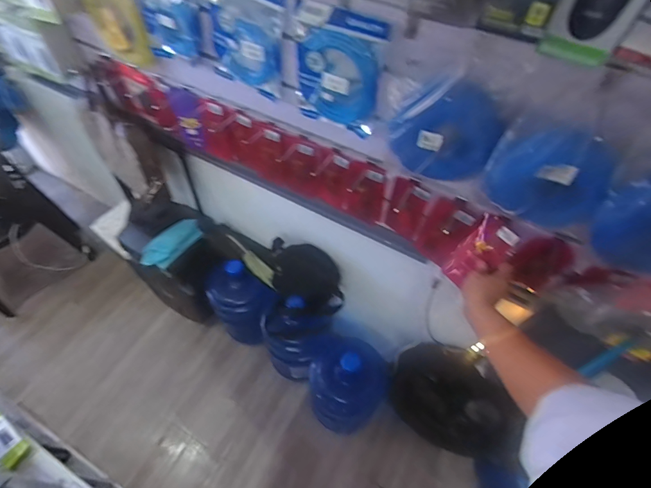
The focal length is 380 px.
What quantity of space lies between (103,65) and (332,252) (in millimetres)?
835

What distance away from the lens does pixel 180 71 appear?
92.4 cm

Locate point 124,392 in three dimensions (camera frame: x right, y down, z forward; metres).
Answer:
(-0.793, 0.588, 1.499)

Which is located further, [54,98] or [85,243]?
[85,243]

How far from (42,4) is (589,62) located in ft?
3.648

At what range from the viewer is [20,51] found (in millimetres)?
1081

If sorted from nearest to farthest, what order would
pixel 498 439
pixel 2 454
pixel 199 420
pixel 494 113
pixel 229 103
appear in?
pixel 494 113, pixel 229 103, pixel 2 454, pixel 498 439, pixel 199 420

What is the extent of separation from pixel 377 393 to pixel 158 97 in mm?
1184

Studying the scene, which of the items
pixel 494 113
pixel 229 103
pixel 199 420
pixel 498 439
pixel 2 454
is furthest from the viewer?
pixel 199 420

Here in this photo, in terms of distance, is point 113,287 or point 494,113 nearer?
point 494,113

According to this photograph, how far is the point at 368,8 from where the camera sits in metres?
0.642

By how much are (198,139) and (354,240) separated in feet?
1.707

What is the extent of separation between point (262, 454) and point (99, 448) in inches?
23.69

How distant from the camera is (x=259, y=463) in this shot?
4.541 ft

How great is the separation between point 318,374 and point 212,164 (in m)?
0.738

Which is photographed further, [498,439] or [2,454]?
[498,439]

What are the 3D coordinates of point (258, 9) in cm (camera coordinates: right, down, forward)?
(-12.6, -43.9, 71.1)

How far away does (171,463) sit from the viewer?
136.3cm

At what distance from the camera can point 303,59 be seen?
0.712 metres

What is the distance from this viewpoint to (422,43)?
0.571 m

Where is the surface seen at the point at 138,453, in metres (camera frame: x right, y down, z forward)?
(-0.714, 0.800, 1.447)

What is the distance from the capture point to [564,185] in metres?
0.569

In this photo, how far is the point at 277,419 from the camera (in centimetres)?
146.1
